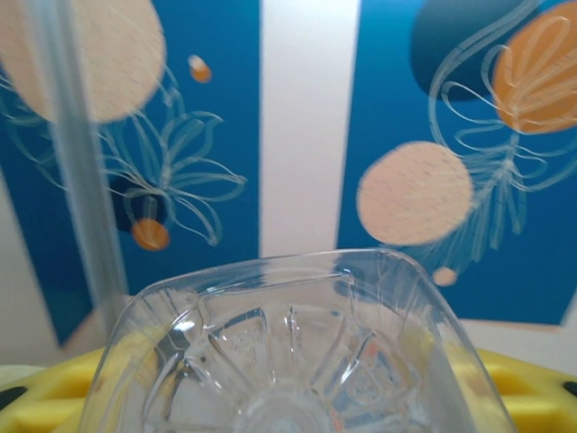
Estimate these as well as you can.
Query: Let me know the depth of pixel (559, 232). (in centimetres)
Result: Looks like 55.0 cm.
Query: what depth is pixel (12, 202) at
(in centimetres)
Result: Roughly 43.0 cm.
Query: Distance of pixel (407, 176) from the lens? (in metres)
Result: Roughly 0.528 m.
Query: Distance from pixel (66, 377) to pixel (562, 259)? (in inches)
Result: I'd say 27.5 in.
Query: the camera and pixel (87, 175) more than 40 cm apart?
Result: yes
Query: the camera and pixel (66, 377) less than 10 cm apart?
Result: yes
